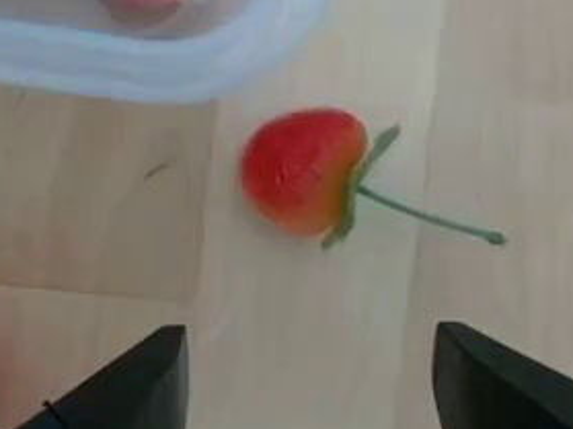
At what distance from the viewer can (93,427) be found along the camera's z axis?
67 mm

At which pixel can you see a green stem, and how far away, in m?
[428,216], 0.150 m

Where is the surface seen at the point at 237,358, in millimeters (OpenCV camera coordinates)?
(-11, 31, 143)

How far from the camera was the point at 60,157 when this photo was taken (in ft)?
0.455

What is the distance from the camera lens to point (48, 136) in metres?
0.139

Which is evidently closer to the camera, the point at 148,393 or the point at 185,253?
the point at 148,393

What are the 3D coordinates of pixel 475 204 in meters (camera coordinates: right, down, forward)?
(0.042, -0.002, 0.152)

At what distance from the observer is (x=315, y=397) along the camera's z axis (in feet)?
0.477

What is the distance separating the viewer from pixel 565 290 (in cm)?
15.4

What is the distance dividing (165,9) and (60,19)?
2.2 cm

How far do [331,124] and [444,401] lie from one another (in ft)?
0.192

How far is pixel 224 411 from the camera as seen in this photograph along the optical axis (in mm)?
142

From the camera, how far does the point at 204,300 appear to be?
14.2cm

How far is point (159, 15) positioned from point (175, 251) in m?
0.050

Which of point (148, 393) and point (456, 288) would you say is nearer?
point (148, 393)

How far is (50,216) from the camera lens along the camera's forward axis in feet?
0.453

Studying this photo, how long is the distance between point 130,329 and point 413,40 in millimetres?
89
